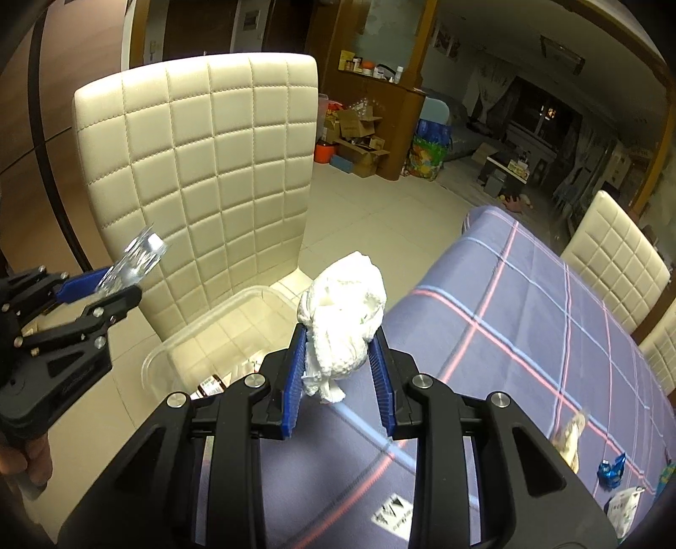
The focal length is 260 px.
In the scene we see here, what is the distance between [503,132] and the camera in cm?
411.7

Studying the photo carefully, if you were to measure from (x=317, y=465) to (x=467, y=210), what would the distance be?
2476 mm

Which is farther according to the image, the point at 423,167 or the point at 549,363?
the point at 423,167

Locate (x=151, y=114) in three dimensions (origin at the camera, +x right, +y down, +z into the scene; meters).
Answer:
(-0.224, -0.189, 0.209)

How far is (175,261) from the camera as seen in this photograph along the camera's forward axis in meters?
0.353

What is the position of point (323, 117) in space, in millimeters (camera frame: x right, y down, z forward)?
(-117, -1268, 1877)

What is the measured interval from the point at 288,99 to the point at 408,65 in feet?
6.404

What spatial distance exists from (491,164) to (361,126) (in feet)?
5.908

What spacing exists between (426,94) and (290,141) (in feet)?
6.375

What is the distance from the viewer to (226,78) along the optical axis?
0.262 meters

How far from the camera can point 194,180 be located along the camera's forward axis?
0.313 m

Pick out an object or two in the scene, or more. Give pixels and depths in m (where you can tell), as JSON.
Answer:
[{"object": "crumpled white tissue ball", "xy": [344, 325], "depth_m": 0.106}, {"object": "blue wrapper", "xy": [613, 467]}, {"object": "purple checked cloth", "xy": [528, 338], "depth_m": 0.249}]

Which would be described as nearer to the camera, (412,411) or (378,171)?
(412,411)

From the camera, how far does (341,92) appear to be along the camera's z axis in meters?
2.006

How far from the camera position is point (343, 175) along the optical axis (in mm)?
2108

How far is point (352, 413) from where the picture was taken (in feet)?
0.559

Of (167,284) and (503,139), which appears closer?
(167,284)

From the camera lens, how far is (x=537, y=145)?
3771mm
